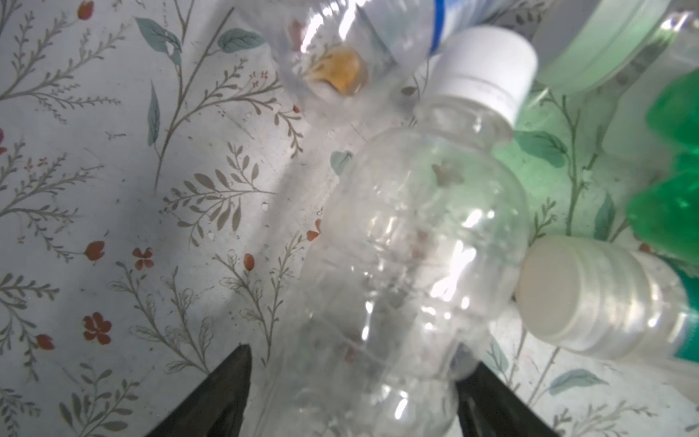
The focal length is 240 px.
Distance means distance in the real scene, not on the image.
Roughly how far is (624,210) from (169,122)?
0.721 ft

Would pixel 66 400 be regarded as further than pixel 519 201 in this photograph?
Yes

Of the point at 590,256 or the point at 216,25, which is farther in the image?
the point at 216,25

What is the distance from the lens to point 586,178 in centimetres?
11.3

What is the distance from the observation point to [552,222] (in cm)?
11.5

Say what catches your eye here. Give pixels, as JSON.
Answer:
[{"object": "white-capped bottle", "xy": [416, 234]}]

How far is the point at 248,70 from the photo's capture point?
0.118 meters

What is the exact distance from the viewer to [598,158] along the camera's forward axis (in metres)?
0.112

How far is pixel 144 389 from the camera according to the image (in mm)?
131

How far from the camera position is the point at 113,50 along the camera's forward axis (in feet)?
0.396

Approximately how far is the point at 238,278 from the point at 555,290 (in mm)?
137

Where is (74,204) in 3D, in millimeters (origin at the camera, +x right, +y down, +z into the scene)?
(-143, -7, 127)

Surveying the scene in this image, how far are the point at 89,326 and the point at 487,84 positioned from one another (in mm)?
208

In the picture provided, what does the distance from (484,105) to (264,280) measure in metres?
0.114

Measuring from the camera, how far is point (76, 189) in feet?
0.413

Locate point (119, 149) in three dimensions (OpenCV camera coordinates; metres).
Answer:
(-0.116, -0.033, 0.124)

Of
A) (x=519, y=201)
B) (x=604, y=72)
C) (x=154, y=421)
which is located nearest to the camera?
(x=604, y=72)

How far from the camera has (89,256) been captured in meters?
0.128
